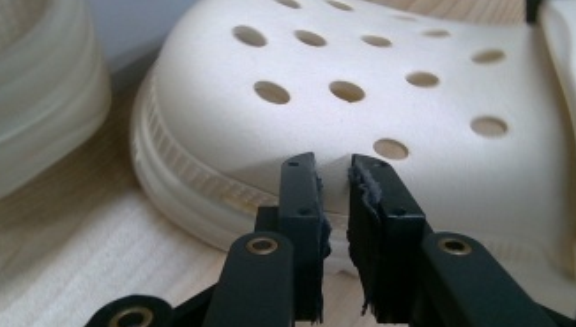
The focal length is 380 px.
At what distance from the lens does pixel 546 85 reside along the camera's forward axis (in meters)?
0.128

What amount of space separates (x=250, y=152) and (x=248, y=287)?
5.6 cm

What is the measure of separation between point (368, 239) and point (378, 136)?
41 mm

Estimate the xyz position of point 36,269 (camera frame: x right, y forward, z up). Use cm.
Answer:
(-8.3, 12.5, -3.5)

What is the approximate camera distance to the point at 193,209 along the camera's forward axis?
0.426 feet

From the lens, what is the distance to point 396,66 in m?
0.146

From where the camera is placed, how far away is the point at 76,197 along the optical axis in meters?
0.140

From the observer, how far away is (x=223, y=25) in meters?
0.142

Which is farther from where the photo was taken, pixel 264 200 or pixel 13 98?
pixel 264 200

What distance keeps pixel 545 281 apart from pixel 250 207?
0.100 metres

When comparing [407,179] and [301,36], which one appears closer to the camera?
[407,179]

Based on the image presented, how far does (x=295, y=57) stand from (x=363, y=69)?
0.082 ft

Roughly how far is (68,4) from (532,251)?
15.1 cm

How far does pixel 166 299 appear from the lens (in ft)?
0.432

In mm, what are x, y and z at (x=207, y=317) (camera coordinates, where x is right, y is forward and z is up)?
(-12, 56, -23)

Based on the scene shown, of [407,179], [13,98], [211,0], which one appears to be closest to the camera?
[13,98]

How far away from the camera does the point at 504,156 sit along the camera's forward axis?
0.358 feet

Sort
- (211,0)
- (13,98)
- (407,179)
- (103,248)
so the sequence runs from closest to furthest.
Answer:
(13,98) < (407,179) < (103,248) < (211,0)

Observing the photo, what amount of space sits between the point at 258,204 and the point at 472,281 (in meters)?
0.071

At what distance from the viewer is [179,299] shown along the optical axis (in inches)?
5.22

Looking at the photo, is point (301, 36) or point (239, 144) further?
point (301, 36)

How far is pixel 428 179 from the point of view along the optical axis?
111 millimetres

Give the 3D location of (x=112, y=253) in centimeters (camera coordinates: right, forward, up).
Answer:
(-6.2, 13.4, -3.2)
